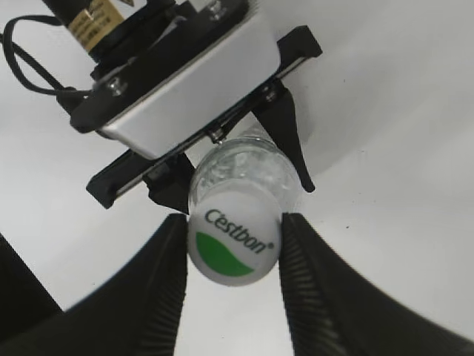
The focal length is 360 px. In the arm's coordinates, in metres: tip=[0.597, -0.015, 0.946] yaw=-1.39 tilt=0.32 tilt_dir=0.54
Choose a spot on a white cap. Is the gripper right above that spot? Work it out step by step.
White cap: pixel (233, 237)
Where the gripper would land: (235, 240)
Offset right in the image ≈ 0.001 m
Offset up in the image ≈ 0.005 m
Image right, in the arm's axes = (cos(yaw), sin(yaw)) = (cos(-1.39), sin(-1.39)) = (0.180, -0.984)
Image up, in the arm's axes = (-sin(yaw), cos(yaw)) = (0.984, 0.180)
Move = offset right × image right + offset up × image up = 0.001 × (0.180, -0.984) + 0.005 × (0.984, 0.180) = (0.005, 0.000) m
New position = tip + move = (0.597, -0.015) + (0.005, 0.000) = (0.602, -0.015) m
Length of the move = √(0.005² + 0.000²) = 0.005 m
Lined up (within 0.02 m)? 0.005 < 0.02, so yes
